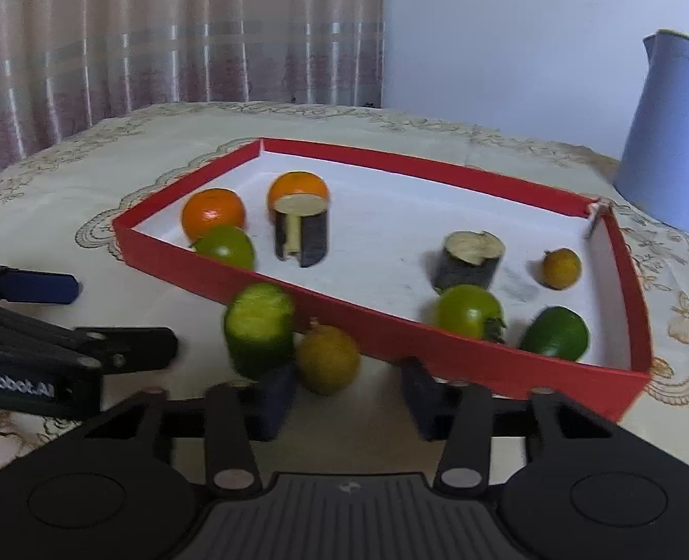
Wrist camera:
1. What's the camera depth reading for the spot at (88, 381) in centimetres? No need to be exact.
roughly 8 cm
2. Okay, how far behind the spot at (180, 330) does the spot at (646, 263) sit in centimetres? No need to be exact.
roughly 6 cm
3. the spot at (392, 393) or the spot at (592, 204) nearer to camera
the spot at (392, 393)
4. Looking at this photo, what's the depth of the spot at (634, 405) in centimetres? No need to be exact.
roughly 15 cm
5. How far back from the lens is the spot at (324, 288) in centimetres? No need to be exact.
roughly 22 cm
